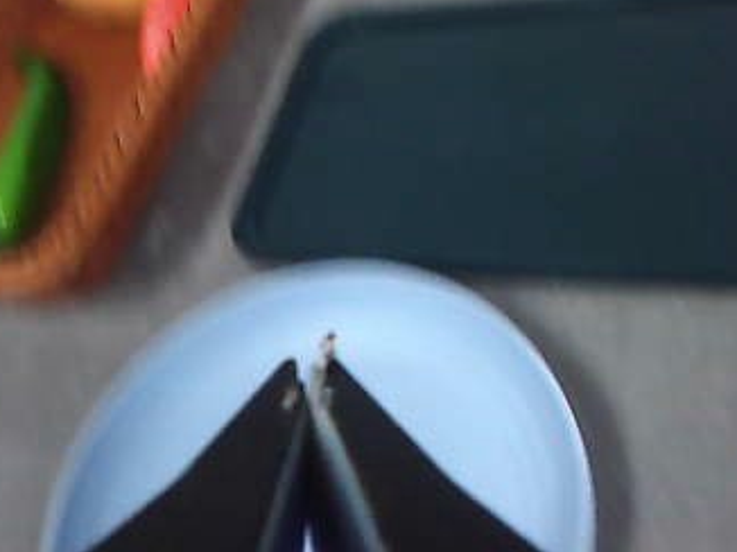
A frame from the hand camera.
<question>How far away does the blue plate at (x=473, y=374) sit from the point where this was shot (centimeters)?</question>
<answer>39.0 cm</answer>
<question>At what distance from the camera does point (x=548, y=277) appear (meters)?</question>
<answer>0.408 m</answer>
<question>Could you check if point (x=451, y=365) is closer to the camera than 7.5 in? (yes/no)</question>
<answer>No</answer>
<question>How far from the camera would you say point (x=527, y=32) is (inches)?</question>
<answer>19.0 in</answer>
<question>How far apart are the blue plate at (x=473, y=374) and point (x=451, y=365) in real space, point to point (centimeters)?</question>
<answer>1.1 cm</answer>
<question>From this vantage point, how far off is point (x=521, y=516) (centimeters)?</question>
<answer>36.0 cm</answer>
